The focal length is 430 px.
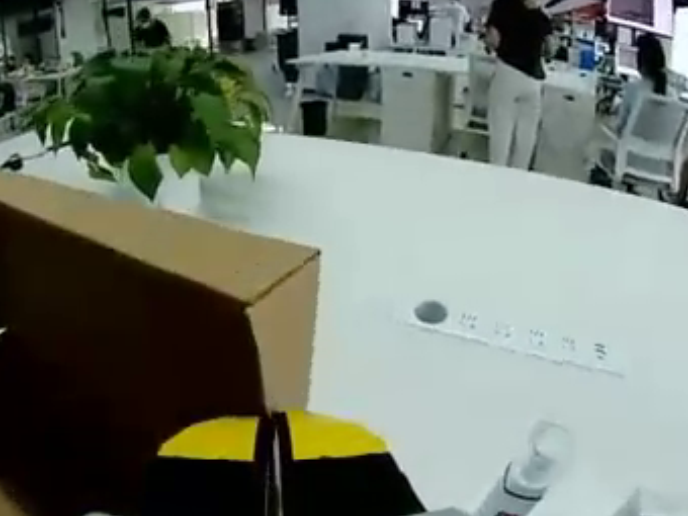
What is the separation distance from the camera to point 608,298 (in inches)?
19.69

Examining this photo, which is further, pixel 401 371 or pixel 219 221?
pixel 219 221

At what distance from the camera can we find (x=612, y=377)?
38.3 cm

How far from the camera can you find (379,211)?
2.310ft

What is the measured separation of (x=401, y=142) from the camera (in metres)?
3.113

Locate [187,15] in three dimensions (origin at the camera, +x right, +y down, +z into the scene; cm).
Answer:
(-206.3, -335.1, 489.1)

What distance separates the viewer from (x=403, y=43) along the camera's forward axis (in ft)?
16.338

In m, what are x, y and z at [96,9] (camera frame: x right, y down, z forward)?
(-3.576, -3.720, 4.759)

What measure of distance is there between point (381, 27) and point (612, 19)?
3.350 meters

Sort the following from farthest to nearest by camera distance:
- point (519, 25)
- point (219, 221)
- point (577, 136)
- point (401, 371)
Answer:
point (577, 136) → point (519, 25) → point (219, 221) → point (401, 371)

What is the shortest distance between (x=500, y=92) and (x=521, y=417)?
2484 mm

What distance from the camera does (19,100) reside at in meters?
4.283

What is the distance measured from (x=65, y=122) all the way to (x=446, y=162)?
0.760 m

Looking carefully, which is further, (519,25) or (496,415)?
(519,25)

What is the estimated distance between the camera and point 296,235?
630 mm

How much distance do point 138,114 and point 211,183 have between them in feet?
0.997

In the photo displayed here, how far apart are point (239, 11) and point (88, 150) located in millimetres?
5589

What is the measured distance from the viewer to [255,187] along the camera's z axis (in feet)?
2.593

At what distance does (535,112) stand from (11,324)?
272.8cm

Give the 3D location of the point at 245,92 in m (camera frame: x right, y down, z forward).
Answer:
(-0.149, -0.261, 0.621)

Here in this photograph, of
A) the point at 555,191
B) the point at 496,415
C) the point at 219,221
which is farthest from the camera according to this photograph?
the point at 555,191

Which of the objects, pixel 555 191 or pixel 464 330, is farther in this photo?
pixel 555 191

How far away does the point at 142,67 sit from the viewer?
18.55 inches
